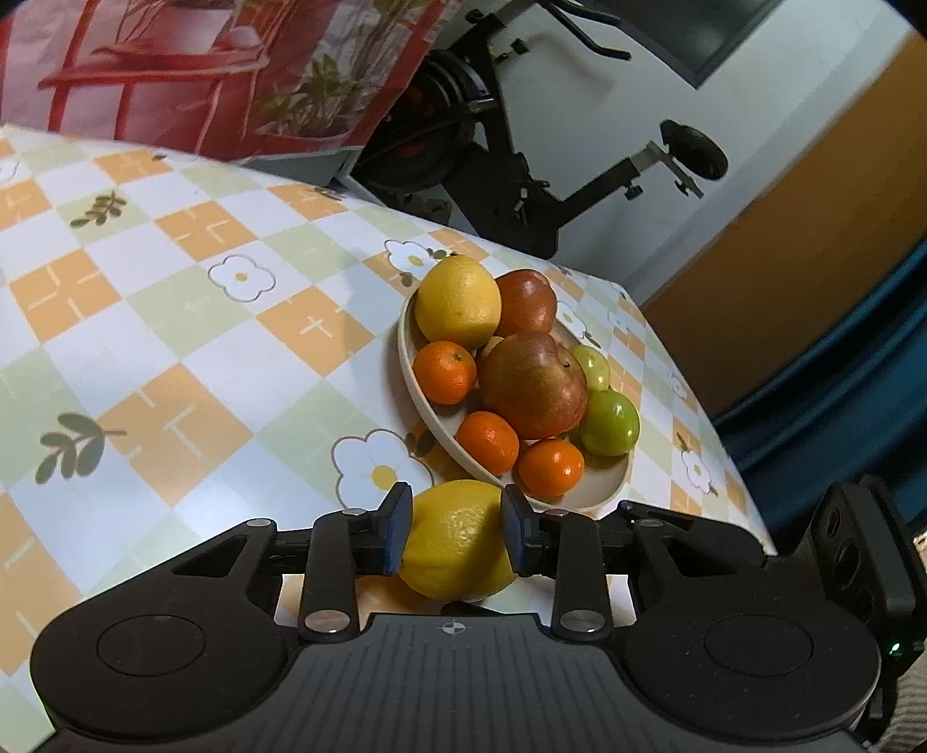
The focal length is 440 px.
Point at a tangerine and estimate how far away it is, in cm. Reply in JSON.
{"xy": [484, 432], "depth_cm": 23.1}
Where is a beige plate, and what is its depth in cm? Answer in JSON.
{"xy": [603, 479], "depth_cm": 28.8}
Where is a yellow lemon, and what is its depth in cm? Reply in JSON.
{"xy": [455, 555], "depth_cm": 15.4}
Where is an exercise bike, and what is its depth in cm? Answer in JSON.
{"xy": [423, 145], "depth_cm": 115.1}
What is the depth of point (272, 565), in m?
0.088
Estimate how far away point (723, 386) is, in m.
0.854
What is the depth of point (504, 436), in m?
0.236
